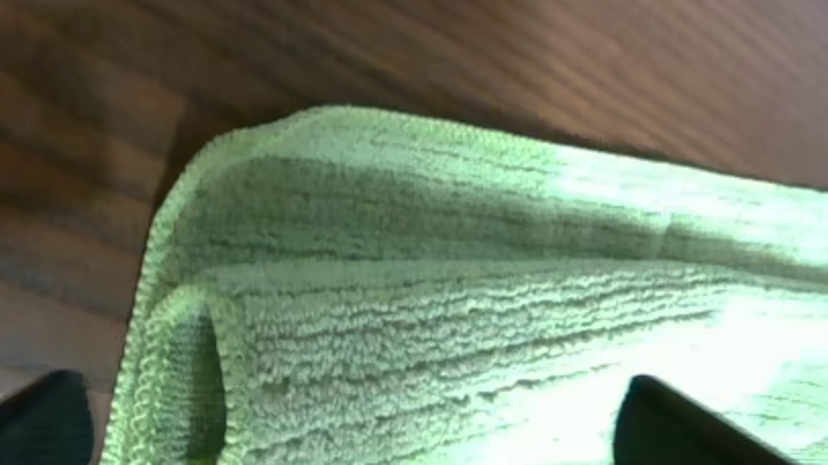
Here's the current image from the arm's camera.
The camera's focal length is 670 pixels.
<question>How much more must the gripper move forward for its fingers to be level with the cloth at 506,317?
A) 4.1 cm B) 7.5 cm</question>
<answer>A)</answer>
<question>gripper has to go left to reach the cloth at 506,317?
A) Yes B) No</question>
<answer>B)</answer>
